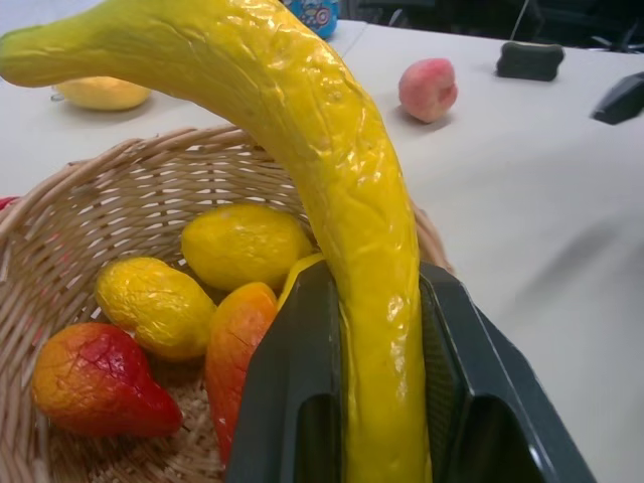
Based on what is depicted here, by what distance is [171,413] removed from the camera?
0.594 feet

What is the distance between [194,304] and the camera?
0.669ft

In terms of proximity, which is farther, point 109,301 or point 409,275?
point 109,301

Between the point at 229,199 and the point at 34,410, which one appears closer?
the point at 34,410

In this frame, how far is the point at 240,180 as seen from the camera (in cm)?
24.2

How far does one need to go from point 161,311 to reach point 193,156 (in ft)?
0.293

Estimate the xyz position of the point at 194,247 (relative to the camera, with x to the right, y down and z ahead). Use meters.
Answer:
(-0.072, 0.002, 0.224)

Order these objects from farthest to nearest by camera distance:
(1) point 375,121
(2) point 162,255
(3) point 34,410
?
(2) point 162,255 > (3) point 34,410 > (1) point 375,121

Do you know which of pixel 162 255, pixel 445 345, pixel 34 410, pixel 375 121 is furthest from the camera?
pixel 162 255

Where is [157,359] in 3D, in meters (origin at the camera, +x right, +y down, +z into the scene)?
(-0.091, 0.064, 0.218)

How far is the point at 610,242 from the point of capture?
0.940 feet

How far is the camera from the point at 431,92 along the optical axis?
1.226ft

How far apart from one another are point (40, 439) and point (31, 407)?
14 millimetres

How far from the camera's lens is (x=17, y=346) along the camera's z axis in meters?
0.169

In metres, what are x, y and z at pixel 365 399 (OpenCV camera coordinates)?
(0.007, 0.026, 0.066)

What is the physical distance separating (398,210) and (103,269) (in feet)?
0.627

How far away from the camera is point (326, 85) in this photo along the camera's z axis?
82 mm

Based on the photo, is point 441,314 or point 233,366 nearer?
point 441,314

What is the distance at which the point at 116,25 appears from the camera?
0.090 meters

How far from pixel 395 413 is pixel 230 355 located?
12.7cm

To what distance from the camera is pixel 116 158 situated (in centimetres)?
20.6
